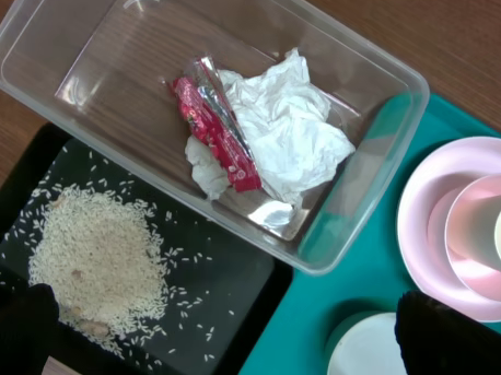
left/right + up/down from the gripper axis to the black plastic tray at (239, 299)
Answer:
Move the gripper 0.4 in right and 7.7 in down.
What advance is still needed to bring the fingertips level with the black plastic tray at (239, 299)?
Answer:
Estimated 7.9 in.
